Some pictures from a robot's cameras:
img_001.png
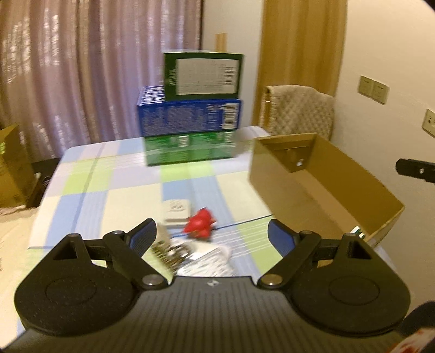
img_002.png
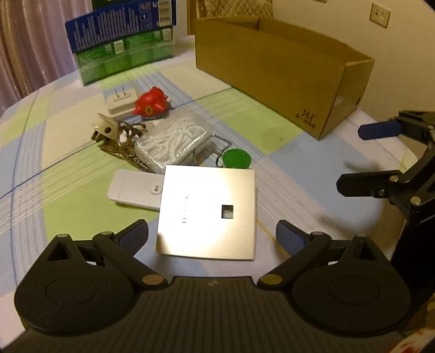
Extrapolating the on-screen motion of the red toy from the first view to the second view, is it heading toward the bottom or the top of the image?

the top

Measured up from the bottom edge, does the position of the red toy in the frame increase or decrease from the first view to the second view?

increase

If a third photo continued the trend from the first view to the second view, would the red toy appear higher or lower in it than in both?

higher

